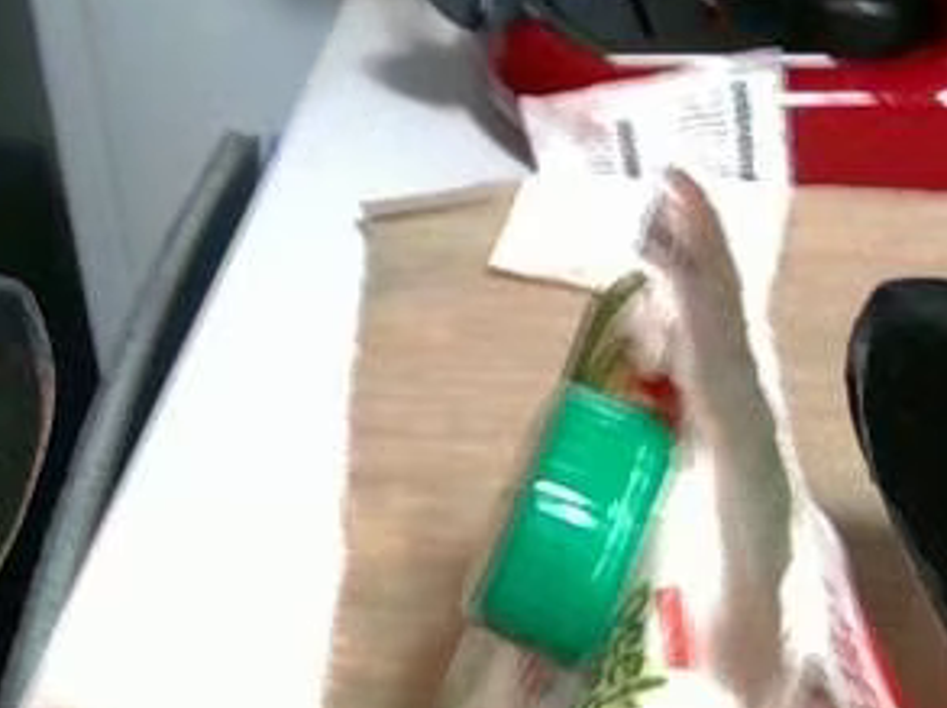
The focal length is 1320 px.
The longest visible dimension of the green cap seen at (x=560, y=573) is 3.0 centimetres.
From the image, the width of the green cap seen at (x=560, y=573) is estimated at 1.5 centimetres.
